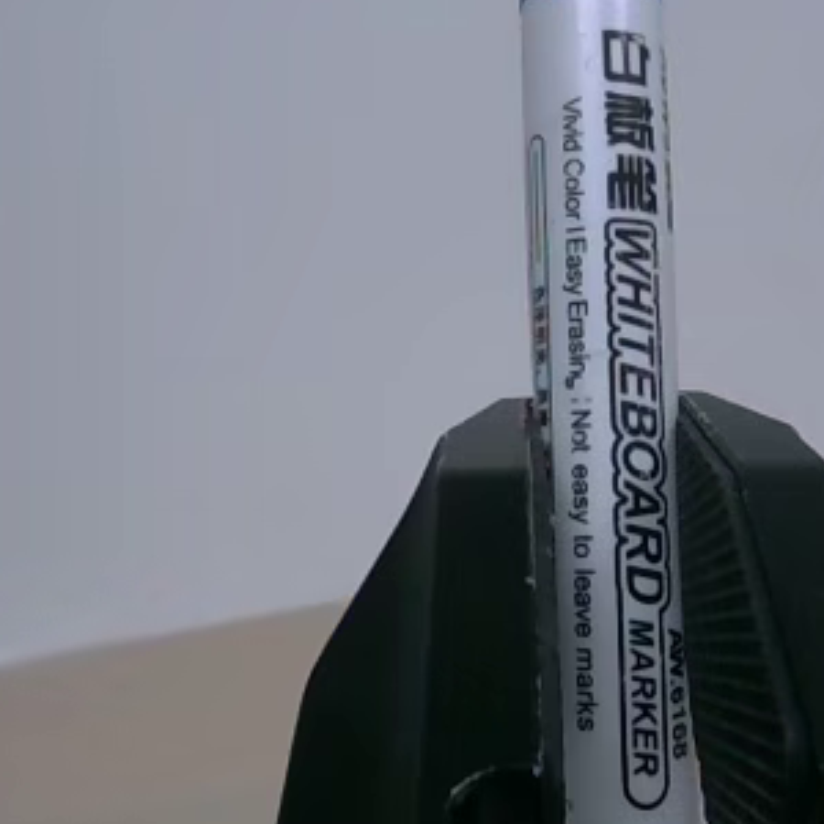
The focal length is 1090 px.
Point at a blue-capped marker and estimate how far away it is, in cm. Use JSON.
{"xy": [600, 501], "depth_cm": 9.0}
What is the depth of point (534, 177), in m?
0.100
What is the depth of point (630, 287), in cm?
9.6
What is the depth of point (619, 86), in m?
0.099
